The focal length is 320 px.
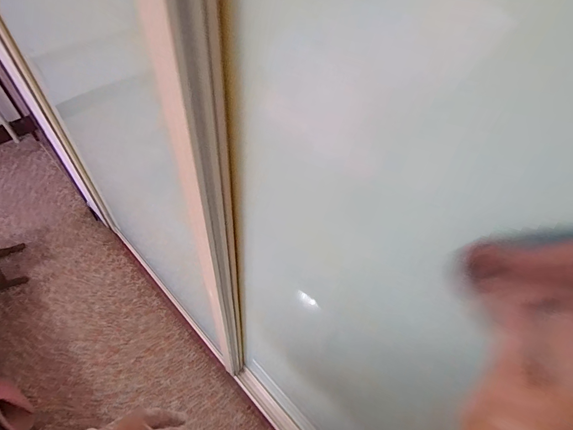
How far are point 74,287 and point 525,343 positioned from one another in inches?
61.60

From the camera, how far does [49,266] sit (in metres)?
1.349

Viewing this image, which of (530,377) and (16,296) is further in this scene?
(16,296)

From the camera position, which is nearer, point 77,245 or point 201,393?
point 201,393

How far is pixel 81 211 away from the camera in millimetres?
1547

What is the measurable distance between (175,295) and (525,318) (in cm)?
132.5

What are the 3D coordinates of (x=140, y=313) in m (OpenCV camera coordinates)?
(-0.636, 0.421, 1.276)

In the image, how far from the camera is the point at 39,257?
1.373 meters

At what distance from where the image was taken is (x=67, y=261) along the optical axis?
1.385 metres

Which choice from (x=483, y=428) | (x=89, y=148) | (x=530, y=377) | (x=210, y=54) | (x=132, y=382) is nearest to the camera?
(x=530, y=377)

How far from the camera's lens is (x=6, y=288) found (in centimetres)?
125.4

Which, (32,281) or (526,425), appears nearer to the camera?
(526,425)

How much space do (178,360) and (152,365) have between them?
0.101 metres

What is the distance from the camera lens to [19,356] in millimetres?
1104

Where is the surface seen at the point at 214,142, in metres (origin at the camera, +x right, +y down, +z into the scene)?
(-0.081, -0.078, 0.340)

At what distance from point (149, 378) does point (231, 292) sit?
0.823 meters

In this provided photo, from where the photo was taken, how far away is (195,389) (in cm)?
113.0

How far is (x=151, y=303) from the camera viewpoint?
130.3 cm

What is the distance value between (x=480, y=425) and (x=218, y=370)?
1150mm

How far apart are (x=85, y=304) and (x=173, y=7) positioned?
140.5 cm

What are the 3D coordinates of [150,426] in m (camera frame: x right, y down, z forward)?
(-0.197, 0.303, 0.420)

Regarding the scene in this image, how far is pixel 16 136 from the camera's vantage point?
1768 mm

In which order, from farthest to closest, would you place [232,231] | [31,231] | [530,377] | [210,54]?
[31,231]
[232,231]
[210,54]
[530,377]
